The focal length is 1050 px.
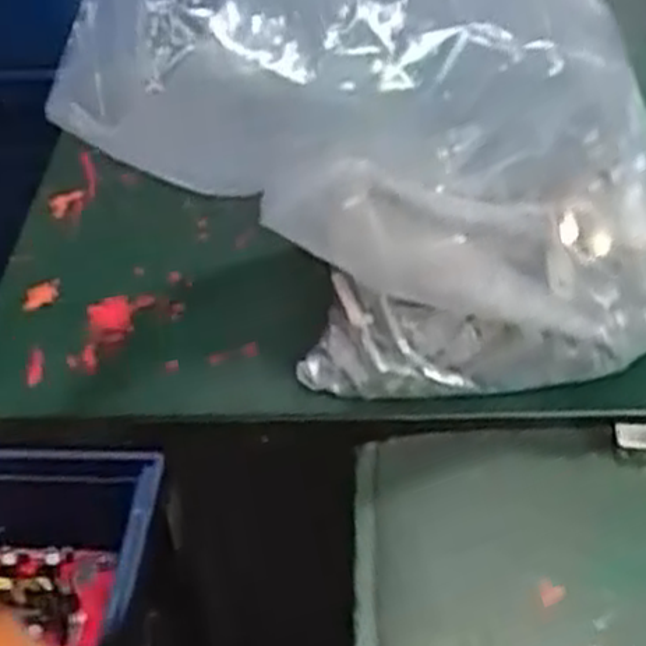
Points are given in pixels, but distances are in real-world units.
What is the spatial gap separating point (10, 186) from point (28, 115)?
95 millimetres

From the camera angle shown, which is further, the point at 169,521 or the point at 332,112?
the point at 169,521

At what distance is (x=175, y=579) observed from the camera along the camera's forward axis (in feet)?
3.793

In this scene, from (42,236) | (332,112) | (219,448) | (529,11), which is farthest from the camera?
(219,448)

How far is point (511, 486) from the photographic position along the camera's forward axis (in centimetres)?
41.1

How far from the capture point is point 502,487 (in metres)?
0.410

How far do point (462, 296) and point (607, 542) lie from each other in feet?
0.354

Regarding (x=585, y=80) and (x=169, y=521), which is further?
(x=169, y=521)

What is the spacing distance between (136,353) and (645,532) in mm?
226

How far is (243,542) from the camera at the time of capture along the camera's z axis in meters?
1.151

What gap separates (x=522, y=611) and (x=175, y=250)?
249 millimetres

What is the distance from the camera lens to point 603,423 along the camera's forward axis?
424 millimetres

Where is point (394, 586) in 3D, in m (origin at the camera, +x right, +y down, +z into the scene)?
(0.026, 0.095, 0.381)

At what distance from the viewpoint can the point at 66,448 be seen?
111.2 cm

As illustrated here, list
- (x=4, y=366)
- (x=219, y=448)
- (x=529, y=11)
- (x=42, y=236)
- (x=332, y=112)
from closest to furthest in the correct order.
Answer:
(x=332, y=112) < (x=529, y=11) < (x=4, y=366) < (x=42, y=236) < (x=219, y=448)

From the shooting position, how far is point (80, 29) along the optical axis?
0.387m

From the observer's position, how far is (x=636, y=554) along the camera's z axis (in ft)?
1.260

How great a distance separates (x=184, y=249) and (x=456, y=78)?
215mm

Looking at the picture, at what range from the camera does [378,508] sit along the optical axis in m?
0.405

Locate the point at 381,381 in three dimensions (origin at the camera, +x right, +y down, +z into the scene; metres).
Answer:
(0.024, 0.024, 0.433)

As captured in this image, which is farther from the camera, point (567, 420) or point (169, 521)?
point (169, 521)

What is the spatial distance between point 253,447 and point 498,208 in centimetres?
71.7

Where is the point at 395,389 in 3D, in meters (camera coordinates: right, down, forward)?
(0.030, 0.028, 0.436)
